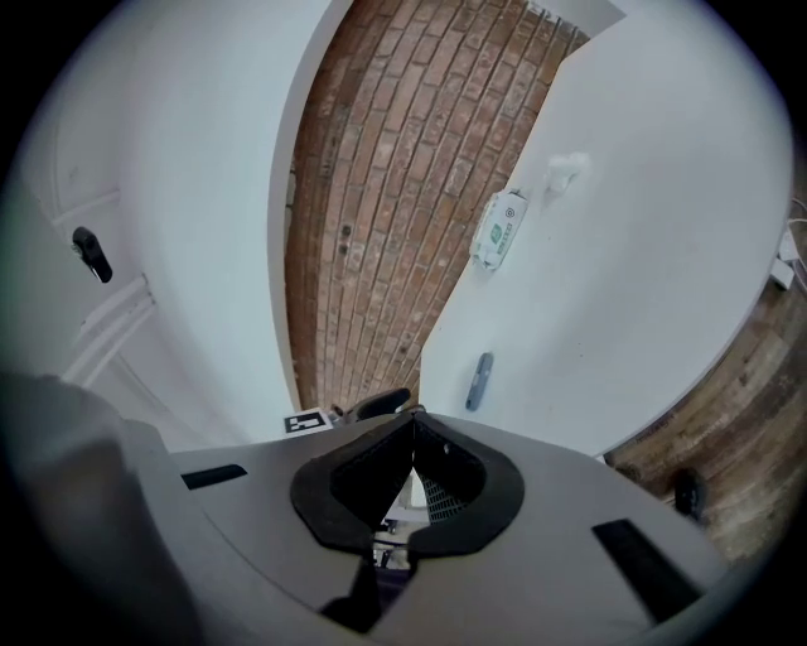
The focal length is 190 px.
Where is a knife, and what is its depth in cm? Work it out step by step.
Pixel: (479, 377)
Edge pixels: (470, 410), (489, 352)
Size in the image = √((489 − 470)² + (410 − 352)²) = 61 px
Real size ≈ 10.6 cm
Distance = focal length × real size / size in the image = 190 × 10.6 / 61 = 33.0 cm
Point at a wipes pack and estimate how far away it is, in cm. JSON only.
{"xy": [501, 230], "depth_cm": 34.3}
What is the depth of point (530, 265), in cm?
28.2
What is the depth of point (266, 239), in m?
0.500
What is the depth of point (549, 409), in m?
0.171
